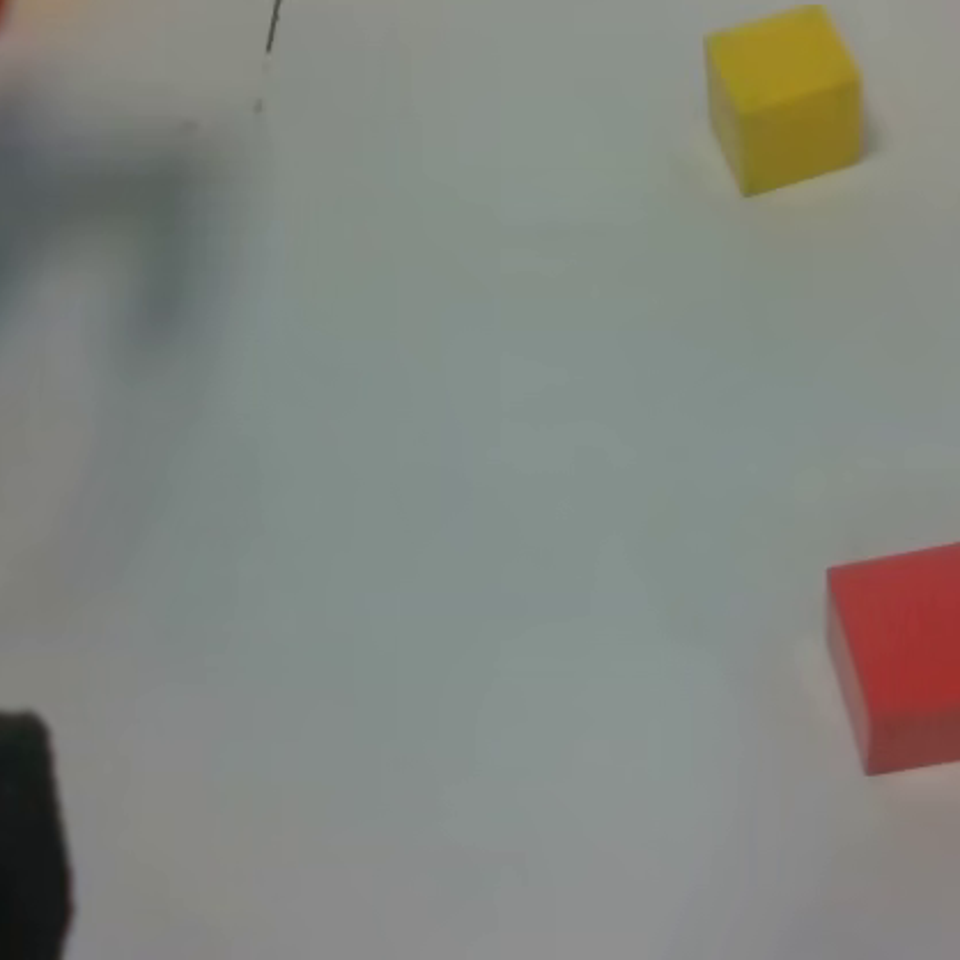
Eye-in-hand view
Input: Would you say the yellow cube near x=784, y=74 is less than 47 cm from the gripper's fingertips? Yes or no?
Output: yes
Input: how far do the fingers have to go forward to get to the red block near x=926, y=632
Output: The forward distance from the fingertips along the gripper's pointing direction to the red block near x=926, y=632 is 0.166 m.
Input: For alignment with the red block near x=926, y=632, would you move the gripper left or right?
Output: Relative to my fingers, the red block near x=926, y=632 is on my right.
